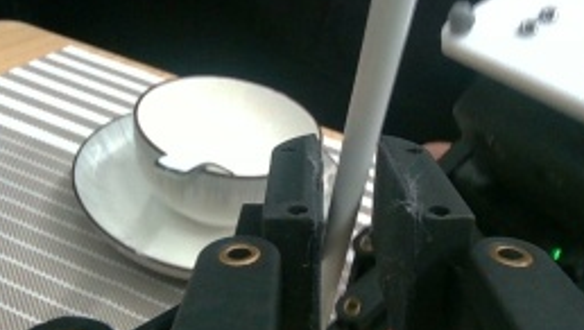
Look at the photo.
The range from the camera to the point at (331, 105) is 131.7 centimeters.
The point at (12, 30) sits 50.7 centimeters from the camera.
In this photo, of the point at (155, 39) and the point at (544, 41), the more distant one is the point at (155, 39).
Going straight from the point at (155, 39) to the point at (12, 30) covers 92.3 centimeters.
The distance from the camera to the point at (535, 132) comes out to 13.6 centimeters.
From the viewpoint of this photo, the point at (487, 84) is 14.9 centimeters away.
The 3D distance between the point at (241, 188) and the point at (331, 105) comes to 107.8 centimeters.
